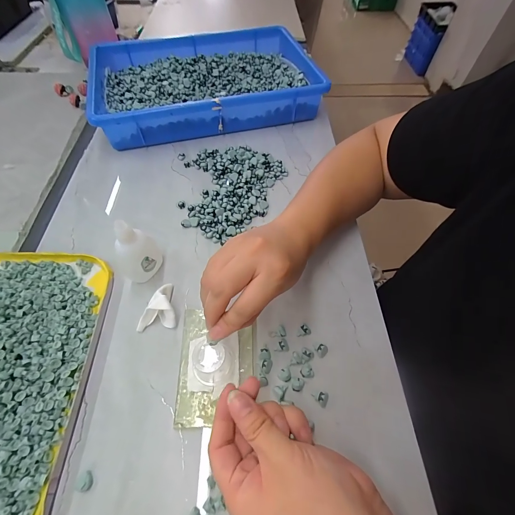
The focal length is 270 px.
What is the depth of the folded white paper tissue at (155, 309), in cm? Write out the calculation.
Edge pixels: (169, 283), (169, 328)
True size: about 4.6 cm
Size in pixels = 328 - 283 = 45 px
Distance from the camera = focal length * true size / size in pixels = 270 * 4.6 / 45 = 27.6 cm
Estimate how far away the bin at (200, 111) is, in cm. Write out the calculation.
Edge pixels: (86, 110), (328, 78)
True size: about 42.8 cm
Size in pixels = sqrt((328 - 86)^2 + (110 - 78)^2) = 244 px
Distance from the camera = focal length * true size / size in pixels = 270 * 42.8 / 244 = 47.4 cm
